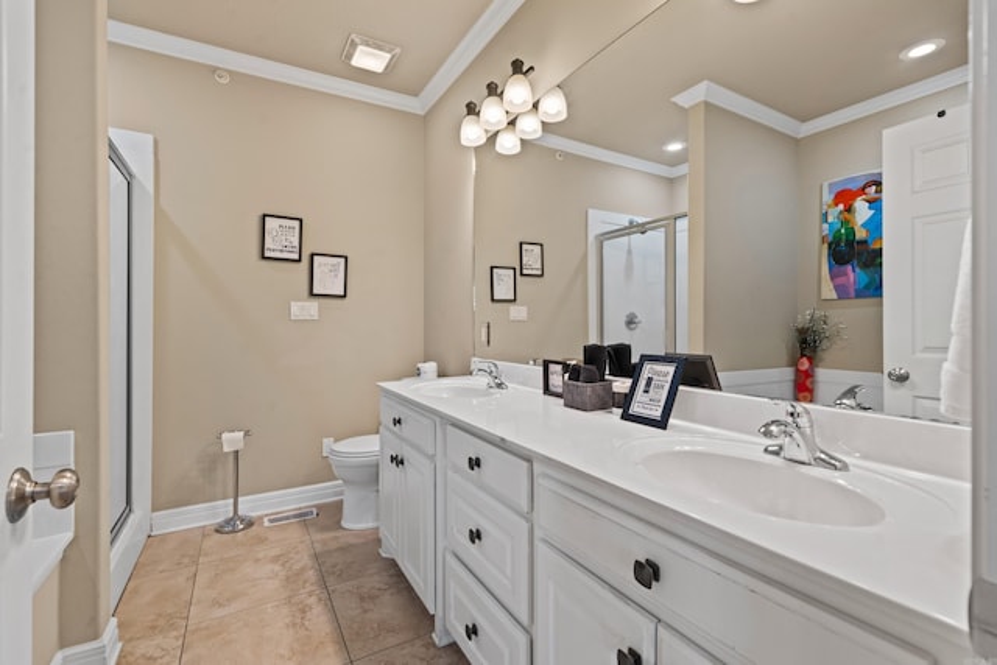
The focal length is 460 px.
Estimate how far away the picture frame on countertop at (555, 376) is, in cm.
183.8
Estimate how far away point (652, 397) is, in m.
1.318
